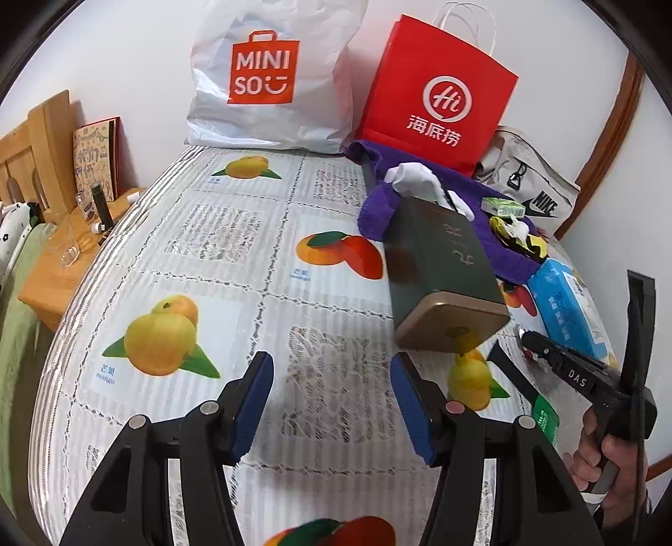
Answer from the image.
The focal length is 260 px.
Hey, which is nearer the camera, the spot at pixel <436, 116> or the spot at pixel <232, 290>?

spot at pixel <232, 290>

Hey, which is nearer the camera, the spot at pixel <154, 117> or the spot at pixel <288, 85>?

spot at pixel <288, 85>

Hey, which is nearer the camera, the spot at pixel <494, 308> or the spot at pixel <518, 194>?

spot at pixel <494, 308>

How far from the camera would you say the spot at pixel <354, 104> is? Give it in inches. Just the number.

14.2

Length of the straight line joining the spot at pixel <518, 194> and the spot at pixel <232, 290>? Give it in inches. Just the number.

21.7

